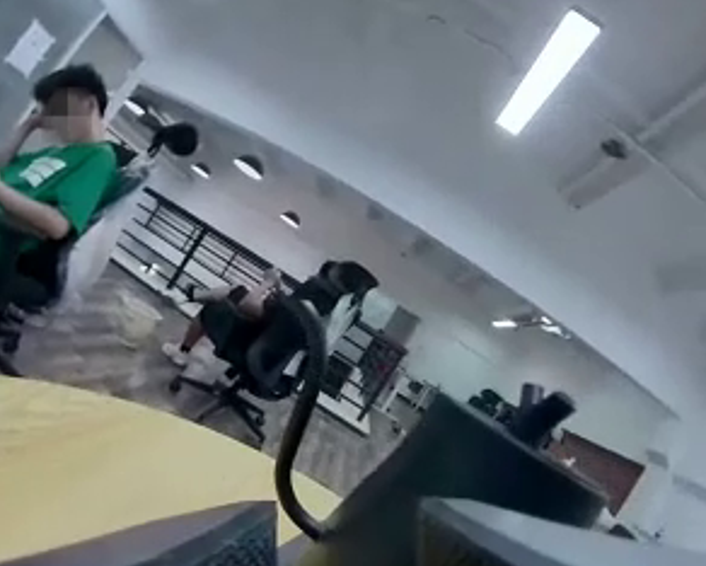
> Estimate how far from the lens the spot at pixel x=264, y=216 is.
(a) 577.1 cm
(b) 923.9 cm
a
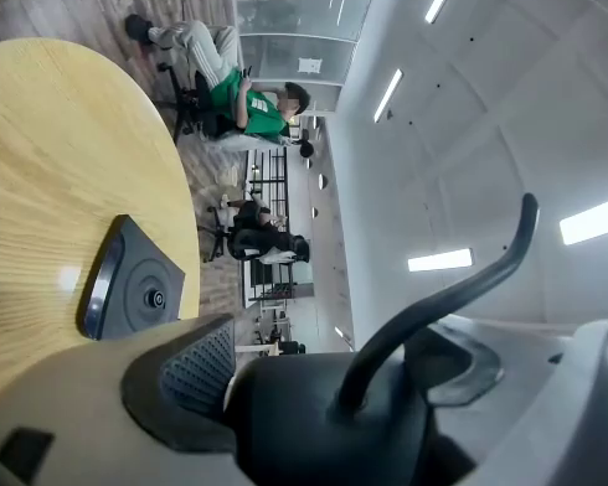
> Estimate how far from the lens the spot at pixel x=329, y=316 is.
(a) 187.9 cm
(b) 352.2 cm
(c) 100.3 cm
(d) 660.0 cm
d
